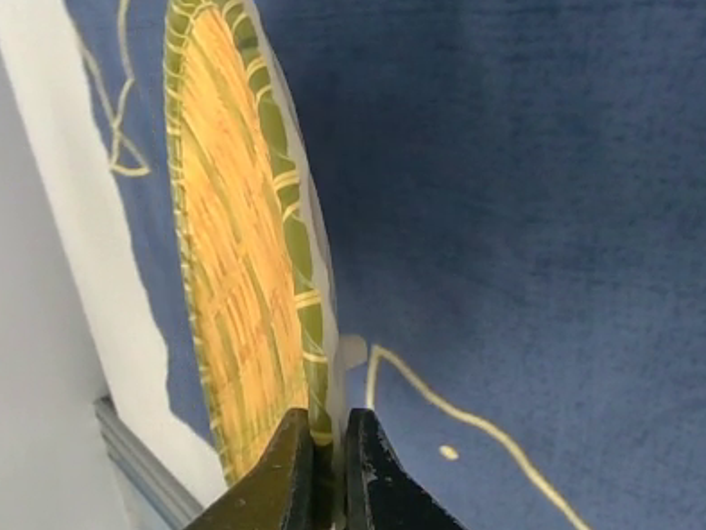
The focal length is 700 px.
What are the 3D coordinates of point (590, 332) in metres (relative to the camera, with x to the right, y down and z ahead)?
(0.060, 0.017, 0.177)

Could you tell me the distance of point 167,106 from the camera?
0.237m

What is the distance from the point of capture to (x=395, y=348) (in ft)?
0.818

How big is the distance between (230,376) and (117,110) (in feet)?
0.630

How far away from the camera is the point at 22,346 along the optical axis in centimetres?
67.0

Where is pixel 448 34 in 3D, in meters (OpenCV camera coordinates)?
(0.024, -0.057, 0.180)

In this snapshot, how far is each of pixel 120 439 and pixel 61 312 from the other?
13.9 cm

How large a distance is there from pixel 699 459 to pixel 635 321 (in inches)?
1.45

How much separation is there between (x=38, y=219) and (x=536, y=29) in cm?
58.3

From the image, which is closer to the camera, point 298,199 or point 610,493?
point 298,199

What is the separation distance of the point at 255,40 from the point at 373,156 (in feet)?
0.279

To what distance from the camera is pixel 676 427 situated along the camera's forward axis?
0.544 feet

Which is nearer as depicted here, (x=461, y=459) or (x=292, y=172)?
(x=292, y=172)

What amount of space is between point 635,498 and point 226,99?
0.499 feet

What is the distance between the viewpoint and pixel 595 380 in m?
0.181

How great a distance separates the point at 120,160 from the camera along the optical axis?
1.290ft

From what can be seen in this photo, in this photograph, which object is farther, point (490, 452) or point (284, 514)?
point (490, 452)

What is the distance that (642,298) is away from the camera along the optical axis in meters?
0.162

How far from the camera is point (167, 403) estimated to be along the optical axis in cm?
51.5

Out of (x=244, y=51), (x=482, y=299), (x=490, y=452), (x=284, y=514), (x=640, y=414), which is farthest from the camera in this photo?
(x=490, y=452)

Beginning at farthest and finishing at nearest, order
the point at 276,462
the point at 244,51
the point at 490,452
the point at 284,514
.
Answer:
the point at 490,452
the point at 244,51
the point at 276,462
the point at 284,514

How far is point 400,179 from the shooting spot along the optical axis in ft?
0.702

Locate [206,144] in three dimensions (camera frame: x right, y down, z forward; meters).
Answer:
(-0.044, -0.036, 0.216)
